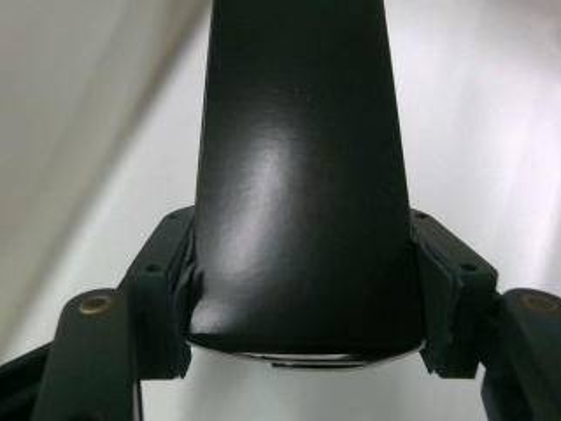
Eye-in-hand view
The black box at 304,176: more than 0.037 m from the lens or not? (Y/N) Y
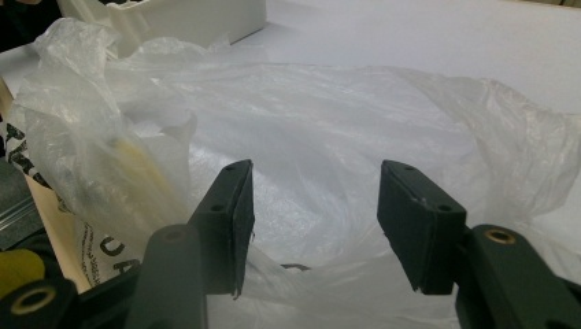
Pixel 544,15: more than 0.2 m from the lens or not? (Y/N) Y
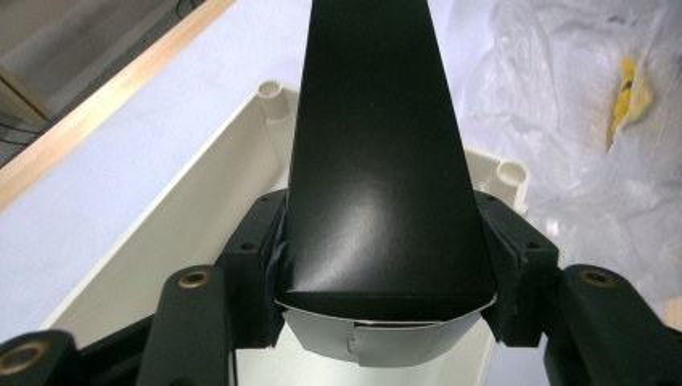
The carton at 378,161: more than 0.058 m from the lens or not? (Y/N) Y
